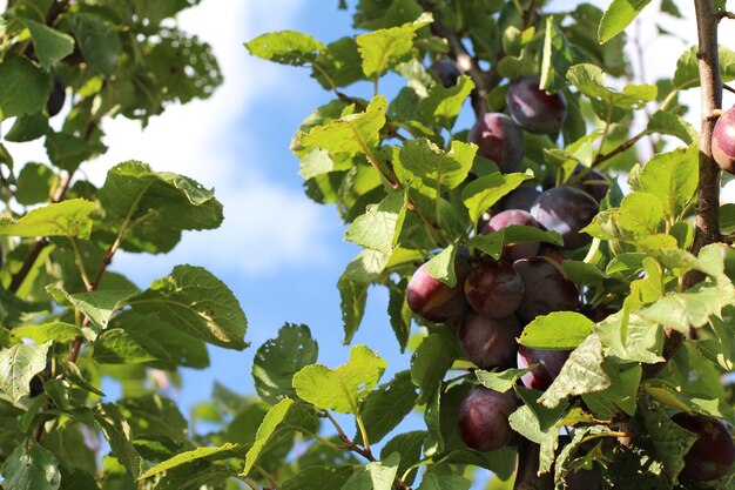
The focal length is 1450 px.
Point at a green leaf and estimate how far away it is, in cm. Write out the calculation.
Pixel: (196, 306)
Opposite edges: (150, 286), (245, 328)
Size in pixels = √((245 − 150)² + (328 − 286)²) = 104 px
Actual size ≈ 6.8 cm
Distance from the camera = focal length × actual size / size in pixels = 1450 × 6.8 / 104 = 94.8 cm
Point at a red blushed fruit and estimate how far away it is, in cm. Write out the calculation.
Pixel: (486, 418)
Opposite edges: (478, 450), (492, 390)
Size in pixels = √((492 − 478)² + (450 − 390)²) = 62 px
Actual size ≈ 3.6 cm
Distance from the camera = focal length × actual size / size in pixels = 1450 × 3.6 / 62 = 84.2 cm
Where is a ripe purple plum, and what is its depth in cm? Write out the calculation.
Pixel: (566, 214)
Opposite edges: (540, 195), (591, 236)
Size in pixels = √((591 − 540)² + (236 − 195)²) = 65 px
Actual size ≈ 4.1 cm
Distance from the camera = focal length × actual size / size in pixels = 1450 × 4.1 / 65 = 91.5 cm
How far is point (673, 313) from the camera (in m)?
0.689
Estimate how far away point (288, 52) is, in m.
0.999
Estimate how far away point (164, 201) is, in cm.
97.4
